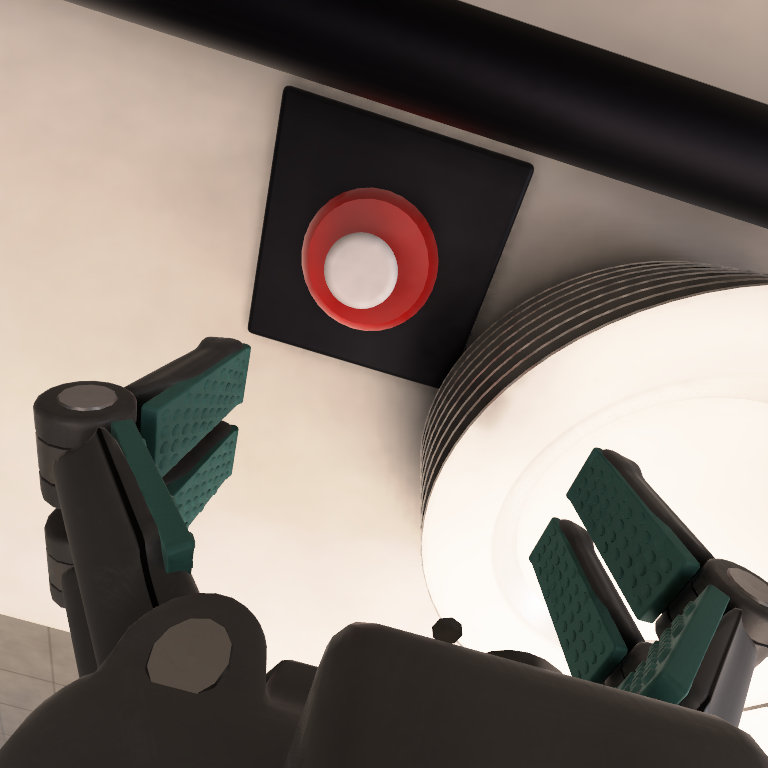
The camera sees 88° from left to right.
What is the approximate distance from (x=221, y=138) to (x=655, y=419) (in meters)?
0.268

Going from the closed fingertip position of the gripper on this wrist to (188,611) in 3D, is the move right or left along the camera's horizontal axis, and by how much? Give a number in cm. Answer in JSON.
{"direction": "left", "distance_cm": 2.9}

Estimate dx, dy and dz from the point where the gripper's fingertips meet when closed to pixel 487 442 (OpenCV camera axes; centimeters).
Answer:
(4.0, 0.0, 4.3)

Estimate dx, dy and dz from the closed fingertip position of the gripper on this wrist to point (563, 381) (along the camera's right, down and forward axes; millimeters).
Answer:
(68, -27, 29)

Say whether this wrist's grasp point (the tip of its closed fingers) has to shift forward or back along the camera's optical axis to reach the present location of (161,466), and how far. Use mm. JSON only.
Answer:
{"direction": "back", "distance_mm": 46}

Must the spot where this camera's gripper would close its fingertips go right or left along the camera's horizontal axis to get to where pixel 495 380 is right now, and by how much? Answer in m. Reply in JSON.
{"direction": "right", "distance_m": 0.047}

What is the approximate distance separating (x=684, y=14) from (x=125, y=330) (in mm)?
360

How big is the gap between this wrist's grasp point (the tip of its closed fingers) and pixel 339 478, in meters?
0.184

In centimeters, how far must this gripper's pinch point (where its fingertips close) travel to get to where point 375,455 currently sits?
16.5

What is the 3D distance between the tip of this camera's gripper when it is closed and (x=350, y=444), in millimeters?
164

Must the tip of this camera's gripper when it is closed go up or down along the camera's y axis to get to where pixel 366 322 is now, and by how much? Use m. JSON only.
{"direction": "up", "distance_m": 0.058}

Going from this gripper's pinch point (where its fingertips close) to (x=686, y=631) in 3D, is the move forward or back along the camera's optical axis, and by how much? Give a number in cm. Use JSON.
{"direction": "back", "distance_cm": 6.7}

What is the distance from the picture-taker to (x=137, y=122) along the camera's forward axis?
0.222 meters

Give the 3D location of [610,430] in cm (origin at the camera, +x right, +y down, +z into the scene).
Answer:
(10.5, 2.2, 18.2)

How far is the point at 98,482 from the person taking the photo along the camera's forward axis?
6.4cm

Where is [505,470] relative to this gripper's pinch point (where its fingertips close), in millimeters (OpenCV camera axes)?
(50, 14, 50)

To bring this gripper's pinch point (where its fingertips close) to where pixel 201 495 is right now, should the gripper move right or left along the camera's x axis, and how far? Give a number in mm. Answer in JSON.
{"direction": "left", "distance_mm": 61}

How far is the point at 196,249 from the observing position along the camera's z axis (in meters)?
0.247

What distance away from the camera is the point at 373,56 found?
13.4 centimetres

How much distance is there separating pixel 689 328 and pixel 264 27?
187 mm
